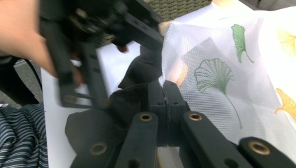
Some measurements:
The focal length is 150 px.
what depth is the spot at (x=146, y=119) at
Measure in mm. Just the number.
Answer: 69
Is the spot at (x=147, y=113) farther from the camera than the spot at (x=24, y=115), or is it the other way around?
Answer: spot at (x=24, y=115)
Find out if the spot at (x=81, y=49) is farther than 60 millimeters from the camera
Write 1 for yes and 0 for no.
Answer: 1
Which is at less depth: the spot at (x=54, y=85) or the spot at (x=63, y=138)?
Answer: spot at (x=63, y=138)
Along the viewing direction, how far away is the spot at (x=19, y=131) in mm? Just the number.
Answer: 324
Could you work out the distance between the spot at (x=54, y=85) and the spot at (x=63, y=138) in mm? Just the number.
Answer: 124
